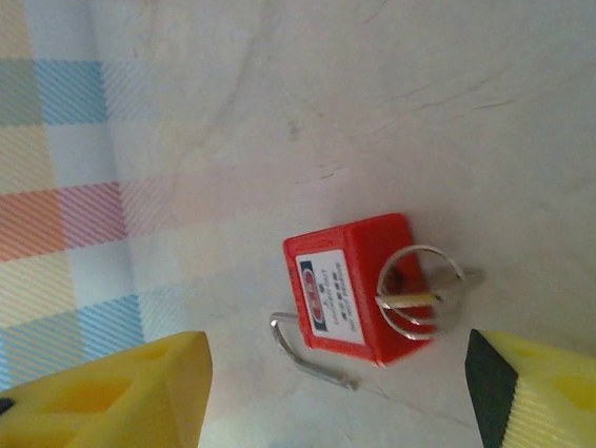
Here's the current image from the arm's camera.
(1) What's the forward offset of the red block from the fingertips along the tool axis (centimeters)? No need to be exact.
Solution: 3 cm
